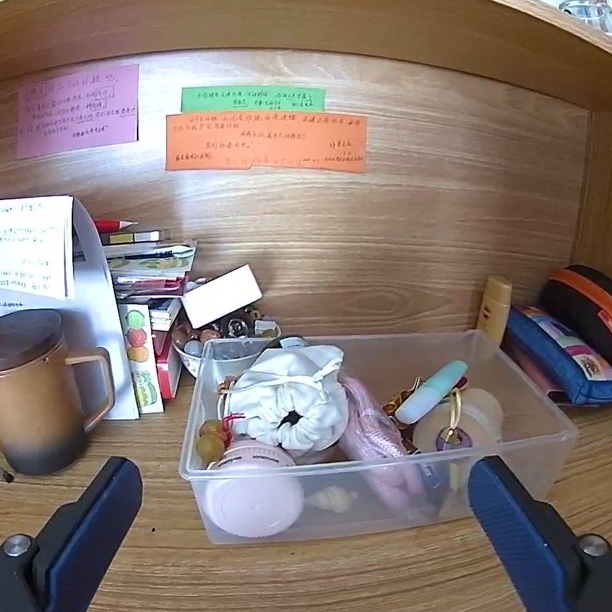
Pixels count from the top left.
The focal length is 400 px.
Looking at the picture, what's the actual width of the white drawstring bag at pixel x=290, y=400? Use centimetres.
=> 7.7 centimetres
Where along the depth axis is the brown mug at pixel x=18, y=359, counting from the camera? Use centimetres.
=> 22.2 centimetres
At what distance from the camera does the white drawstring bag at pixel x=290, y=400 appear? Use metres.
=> 0.227 metres
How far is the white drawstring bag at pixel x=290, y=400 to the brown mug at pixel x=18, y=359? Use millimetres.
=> 189 millimetres
